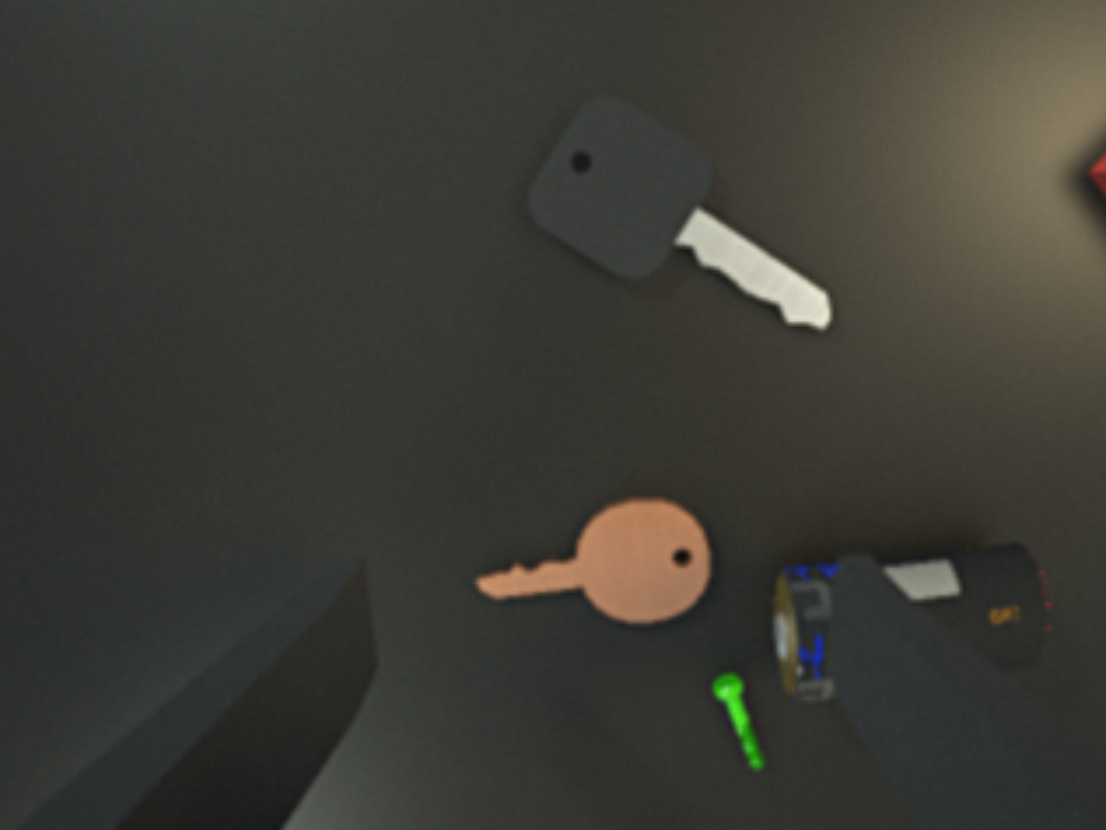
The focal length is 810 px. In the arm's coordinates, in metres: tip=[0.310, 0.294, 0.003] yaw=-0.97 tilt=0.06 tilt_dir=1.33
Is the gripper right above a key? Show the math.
Key: pixel (624, 562)
Going straight down, the gripper lands at: (606, 562)
Offset right in the image ≈ 0.004 m
Offset up in the image ≈ 0.000 m
Image right, in the arm's axes = (cos(yaw), sin(yaw)) = (cos(-0.97), sin(-0.97)) = (0.565, -0.825)
Image up, in the arm's axes = (-sin(yaw), cos(yaw)) = (0.825, 0.565)
Move = offset right · image right + offset up · image up = 0.004 · (0.565, -0.825) + 0.000 · (0.825, 0.565) = (0.002, -0.003) m
Goal = tip + move = (0.310, 0.294) + (0.002, -0.003) = (0.312, 0.291) m
Distance to move = √(0.002² + (-0.003)²) = 0.004 m
Lined up (within 0.02 m)? 0.004 < 0.02, so yes
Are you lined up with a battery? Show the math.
Battery: pixel (950, 586)
Going straight down, the gripper lands at: (606, 562)
Offset right in the image ≈ 0.064 m
Offset up in the image ≈ 0.001 m
Image right, in the arm's axes = (cos(yaw), sin(yaw)) = (cos(-0.97), sin(-0.97)) = (0.565, -0.825)
Image up, in the arm's axes = (-sin(yaw), cos(yaw)) = (0.825, 0.565)
Move = offset right · image right + offset up · image up = 0.064 · (0.565, -0.825) + 0.001 · (0.825, 0.565) = (0.037, -0.052) m
Goal = tip + move = (0.310, 0.294) + (0.037, -0.052) = (0.347, 0.242) m
Distance to move = √(0.037² + (-0.052)²) = 0.064 m
Lined up (within 0.02 m)? 0.064 ≥ 0.02, so no
